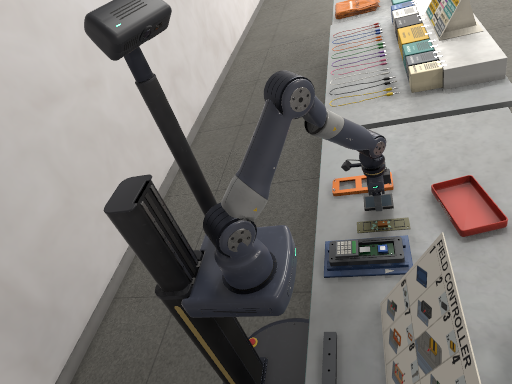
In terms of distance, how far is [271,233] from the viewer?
1.184 metres

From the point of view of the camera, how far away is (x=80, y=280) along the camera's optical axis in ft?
7.618

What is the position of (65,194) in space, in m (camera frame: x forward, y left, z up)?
(2.288, 1.128, -0.015)

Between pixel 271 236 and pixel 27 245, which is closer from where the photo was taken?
pixel 271 236

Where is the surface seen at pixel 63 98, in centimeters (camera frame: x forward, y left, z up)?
(235.8, 117.4, 57.0)

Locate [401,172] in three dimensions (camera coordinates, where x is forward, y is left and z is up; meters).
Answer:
(1.392, -0.524, 0.070)

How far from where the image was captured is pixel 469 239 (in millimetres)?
1099

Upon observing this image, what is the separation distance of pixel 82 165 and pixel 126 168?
1.442 ft

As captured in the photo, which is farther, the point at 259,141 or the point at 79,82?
the point at 79,82

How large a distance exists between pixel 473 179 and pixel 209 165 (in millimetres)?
2499

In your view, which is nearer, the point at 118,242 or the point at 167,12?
the point at 167,12

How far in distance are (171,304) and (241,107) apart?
327.7 centimetres

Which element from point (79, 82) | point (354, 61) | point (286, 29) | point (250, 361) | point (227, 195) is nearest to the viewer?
point (227, 195)

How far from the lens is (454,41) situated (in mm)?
1825

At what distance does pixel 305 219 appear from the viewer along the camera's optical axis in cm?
258.2

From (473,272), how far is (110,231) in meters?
2.236

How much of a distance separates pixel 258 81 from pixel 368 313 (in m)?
3.905

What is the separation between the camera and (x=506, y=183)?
47.73 inches

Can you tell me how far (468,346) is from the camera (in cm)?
64.0

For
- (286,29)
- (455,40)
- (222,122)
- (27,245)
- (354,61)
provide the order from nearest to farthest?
(455,40)
(27,245)
(354,61)
(222,122)
(286,29)

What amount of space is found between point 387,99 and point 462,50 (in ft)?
1.258

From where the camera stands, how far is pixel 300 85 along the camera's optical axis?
0.853 m

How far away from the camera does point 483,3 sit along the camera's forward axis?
171.20 inches
